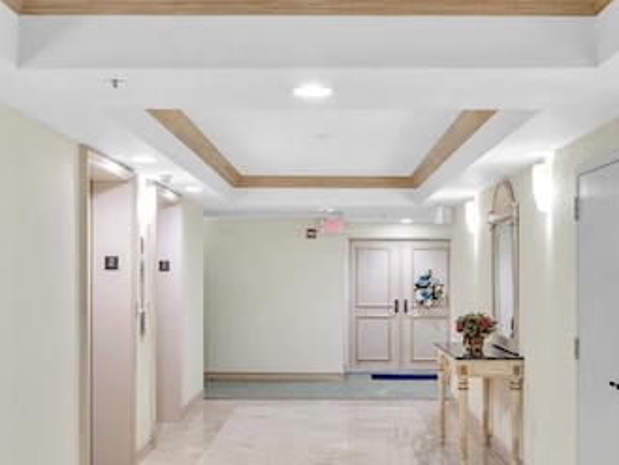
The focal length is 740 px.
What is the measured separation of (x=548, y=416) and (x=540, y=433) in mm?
244

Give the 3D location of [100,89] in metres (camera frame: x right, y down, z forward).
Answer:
(-0.88, -0.60, 3.23)

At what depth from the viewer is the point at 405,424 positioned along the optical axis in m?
7.57

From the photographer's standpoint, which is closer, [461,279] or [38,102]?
[38,102]

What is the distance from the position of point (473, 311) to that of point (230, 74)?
5.39 meters

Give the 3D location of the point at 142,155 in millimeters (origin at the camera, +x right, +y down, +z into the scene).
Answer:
(-1139, -516, 5161)

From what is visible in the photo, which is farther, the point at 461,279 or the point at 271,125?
the point at 461,279

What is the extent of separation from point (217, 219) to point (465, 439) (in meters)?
6.44

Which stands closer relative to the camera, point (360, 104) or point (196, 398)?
point (360, 104)

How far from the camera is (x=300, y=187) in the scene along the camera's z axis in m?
8.26

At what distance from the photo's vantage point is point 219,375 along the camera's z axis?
11004mm

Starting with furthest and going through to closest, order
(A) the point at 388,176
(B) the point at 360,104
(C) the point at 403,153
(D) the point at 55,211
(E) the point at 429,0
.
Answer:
(A) the point at 388,176
(C) the point at 403,153
(D) the point at 55,211
(B) the point at 360,104
(E) the point at 429,0

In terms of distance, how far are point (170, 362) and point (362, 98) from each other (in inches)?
197

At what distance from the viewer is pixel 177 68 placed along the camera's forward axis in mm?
2890

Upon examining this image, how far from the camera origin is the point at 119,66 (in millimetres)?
2893

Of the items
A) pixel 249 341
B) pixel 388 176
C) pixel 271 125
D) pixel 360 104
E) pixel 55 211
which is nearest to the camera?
pixel 360 104

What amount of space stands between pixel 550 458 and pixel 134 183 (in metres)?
3.69

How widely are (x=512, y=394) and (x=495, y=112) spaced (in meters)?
2.50

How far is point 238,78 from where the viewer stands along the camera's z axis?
9.86 feet

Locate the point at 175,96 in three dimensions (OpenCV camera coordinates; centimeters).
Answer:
(-59, -59, 335)

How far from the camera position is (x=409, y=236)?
1187 cm

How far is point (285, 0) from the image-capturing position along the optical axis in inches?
112

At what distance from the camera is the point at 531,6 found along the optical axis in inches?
112
